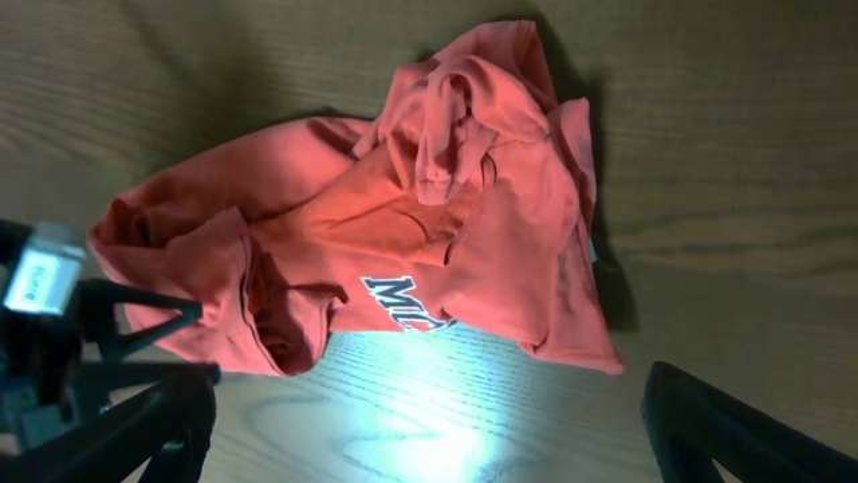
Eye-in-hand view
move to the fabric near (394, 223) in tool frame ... left 2.4 centimetres, down 5.3 centimetres, forward 22.9 centimetres
